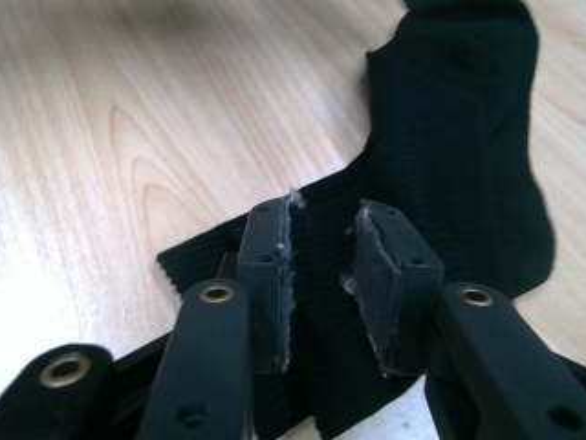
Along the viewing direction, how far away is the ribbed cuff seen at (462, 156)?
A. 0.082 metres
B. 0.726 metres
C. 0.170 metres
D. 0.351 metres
C.
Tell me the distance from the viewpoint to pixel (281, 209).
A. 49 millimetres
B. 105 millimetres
B.
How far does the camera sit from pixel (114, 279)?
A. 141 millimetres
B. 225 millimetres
A.
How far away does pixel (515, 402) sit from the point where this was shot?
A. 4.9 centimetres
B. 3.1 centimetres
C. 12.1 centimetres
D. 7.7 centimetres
A.
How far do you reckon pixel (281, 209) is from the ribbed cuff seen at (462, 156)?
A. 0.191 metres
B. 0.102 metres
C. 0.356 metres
B.
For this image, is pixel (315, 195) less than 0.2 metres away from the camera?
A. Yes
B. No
A.
